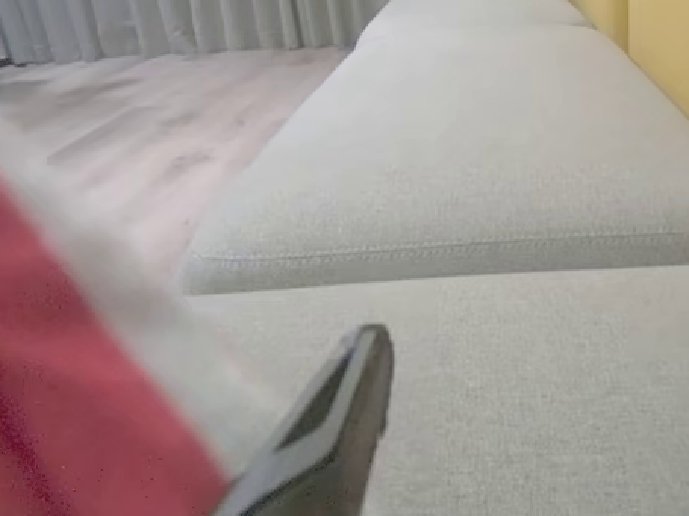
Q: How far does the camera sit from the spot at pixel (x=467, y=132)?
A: 80.9 cm
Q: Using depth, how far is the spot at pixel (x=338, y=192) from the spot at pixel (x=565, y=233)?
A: 22.2 cm
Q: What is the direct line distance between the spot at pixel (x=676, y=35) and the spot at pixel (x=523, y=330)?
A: 85.7 cm
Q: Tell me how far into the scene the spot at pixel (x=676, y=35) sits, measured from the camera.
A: 105.9 cm
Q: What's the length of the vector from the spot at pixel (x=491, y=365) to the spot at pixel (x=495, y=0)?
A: 178.6 cm
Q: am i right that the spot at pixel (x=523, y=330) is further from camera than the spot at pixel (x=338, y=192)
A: no
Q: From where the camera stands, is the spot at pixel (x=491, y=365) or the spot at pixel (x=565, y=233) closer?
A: the spot at pixel (x=491, y=365)
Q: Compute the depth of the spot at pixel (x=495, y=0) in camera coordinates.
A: 196.5 cm
